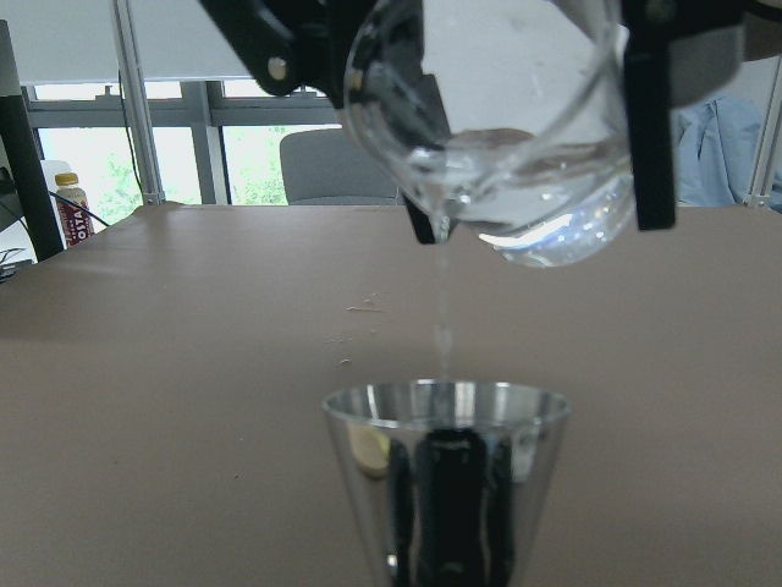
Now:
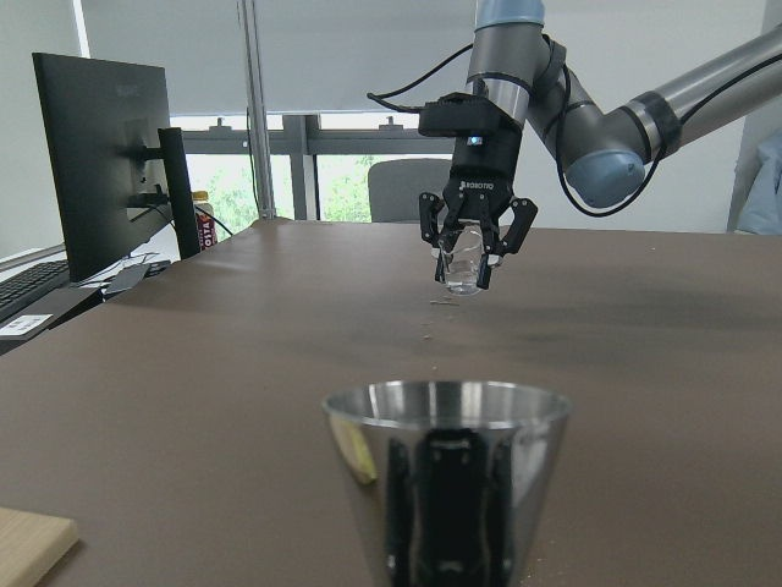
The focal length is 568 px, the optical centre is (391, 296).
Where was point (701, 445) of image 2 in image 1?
[713, 510]
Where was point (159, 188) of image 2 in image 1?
[6, 173]
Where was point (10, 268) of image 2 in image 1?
out of view
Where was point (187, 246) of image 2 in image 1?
[43, 246]
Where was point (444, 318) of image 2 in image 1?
[368, 331]
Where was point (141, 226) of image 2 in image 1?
out of view
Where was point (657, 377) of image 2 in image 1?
[636, 403]
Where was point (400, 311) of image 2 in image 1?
[312, 323]
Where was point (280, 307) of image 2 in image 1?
[157, 326]
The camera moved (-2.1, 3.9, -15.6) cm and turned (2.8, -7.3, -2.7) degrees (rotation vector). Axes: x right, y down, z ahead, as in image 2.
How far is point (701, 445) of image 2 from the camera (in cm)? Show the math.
Match in image 1: (713, 510)
Lens distortion: small
With the camera's turn undone = (713, 510) rotated by (-2.8, 7.3, 2.7) degrees = (813, 581)
Disparity in y = 581 - 445 = 136 px
Pixels from centre = 581 - 296 = 285 px
Depth = (focal length · move down - pixels from centre · move ahead) / disparity = (568 · 3.9 - 285 · (-15.6)) / 136 = (2215.2 - (-4446)) / 136 = 6661.2 / 136 = 49.0 cm
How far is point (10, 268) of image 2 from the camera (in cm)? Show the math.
Match in image 1: out of view, so can't triangulate
Depth by eye ≈ 135.4 cm
